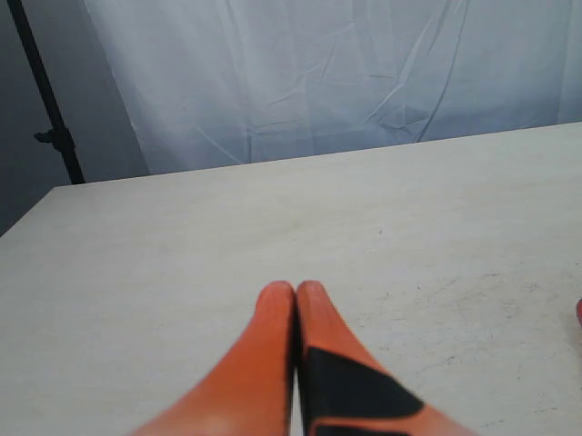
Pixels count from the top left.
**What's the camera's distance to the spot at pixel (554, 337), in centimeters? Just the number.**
33.0

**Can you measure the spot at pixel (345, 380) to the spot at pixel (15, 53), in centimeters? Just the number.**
82.4

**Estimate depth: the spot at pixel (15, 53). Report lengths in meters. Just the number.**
0.717

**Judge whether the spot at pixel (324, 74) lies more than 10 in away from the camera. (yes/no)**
yes

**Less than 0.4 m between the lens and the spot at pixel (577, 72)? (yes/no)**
no

